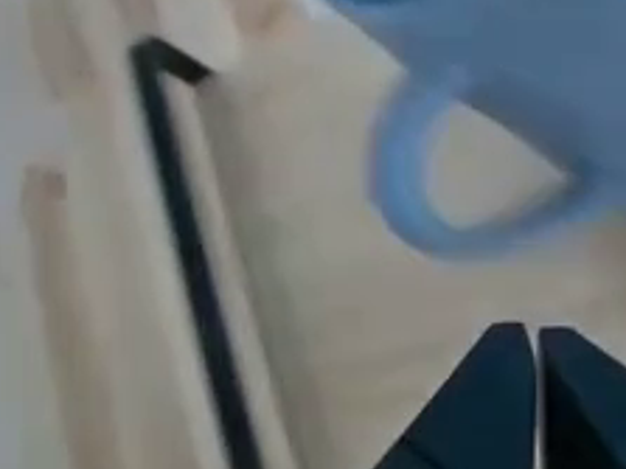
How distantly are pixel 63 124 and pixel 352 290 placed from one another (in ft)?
1.152

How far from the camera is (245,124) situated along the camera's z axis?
0.324 metres

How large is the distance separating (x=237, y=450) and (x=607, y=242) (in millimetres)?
118

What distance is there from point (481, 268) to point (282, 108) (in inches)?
3.74

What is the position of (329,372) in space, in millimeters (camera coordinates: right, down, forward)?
(6, 42, 286)

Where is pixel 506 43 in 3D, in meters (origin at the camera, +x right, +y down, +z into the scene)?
(0.034, -0.033, 0.155)

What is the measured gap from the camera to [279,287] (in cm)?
30.2

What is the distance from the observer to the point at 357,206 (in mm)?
294

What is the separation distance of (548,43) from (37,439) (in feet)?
1.474

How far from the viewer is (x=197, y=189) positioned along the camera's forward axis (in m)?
0.297

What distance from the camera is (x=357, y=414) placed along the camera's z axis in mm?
278

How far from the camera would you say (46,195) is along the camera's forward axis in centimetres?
58.0

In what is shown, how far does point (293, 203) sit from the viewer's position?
30.6cm

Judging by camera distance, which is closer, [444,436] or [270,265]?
[444,436]

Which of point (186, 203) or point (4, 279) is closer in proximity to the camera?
point (186, 203)

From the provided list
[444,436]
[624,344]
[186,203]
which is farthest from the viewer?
[186,203]

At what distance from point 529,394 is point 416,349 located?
0.191 m

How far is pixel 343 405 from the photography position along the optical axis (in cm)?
28.1

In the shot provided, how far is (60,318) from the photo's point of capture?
21.67 inches

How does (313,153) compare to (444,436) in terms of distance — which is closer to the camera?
(444,436)

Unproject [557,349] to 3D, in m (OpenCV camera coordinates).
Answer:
(0.026, 0.012, 0.095)

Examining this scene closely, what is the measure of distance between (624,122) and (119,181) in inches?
16.12

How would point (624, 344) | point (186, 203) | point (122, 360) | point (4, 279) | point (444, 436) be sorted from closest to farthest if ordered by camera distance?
point (444, 436), point (624, 344), point (186, 203), point (122, 360), point (4, 279)
